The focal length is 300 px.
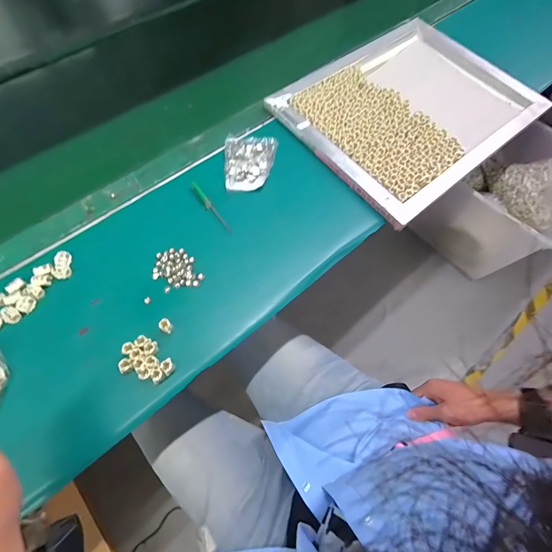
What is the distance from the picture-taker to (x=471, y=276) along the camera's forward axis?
3.893ft

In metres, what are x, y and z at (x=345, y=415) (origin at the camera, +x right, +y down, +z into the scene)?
(0.114, 0.228, 0.492)

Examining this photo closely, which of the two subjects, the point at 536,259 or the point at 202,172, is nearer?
the point at 202,172

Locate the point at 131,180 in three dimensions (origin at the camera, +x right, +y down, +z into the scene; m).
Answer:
(-0.250, -0.165, 0.521)

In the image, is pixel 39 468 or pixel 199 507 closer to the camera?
pixel 39 468

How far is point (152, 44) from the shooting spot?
0.712 metres

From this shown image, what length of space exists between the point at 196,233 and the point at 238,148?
176 millimetres

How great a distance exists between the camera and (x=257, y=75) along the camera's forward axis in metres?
0.768

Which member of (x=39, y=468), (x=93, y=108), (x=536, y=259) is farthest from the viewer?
(x=536, y=259)

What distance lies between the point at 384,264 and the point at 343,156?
0.859 metres

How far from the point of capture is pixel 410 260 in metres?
1.264

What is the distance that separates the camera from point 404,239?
128.1 centimetres

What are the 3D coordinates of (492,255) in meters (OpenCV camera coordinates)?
(0.760, -0.071, 1.054)

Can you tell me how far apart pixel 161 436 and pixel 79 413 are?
17.4 centimetres

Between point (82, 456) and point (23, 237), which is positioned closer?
point (82, 456)

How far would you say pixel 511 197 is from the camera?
3.546 ft

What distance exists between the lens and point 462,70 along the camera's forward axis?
0.670 m

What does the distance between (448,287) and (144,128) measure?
46.35 inches

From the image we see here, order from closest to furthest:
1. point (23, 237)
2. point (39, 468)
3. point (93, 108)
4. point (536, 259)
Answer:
point (39, 468)
point (23, 237)
point (93, 108)
point (536, 259)

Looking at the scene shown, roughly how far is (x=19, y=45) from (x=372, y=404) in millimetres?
2179

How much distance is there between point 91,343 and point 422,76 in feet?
3.231

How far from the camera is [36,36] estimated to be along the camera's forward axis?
150.9 cm

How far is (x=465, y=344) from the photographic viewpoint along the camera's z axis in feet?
3.820
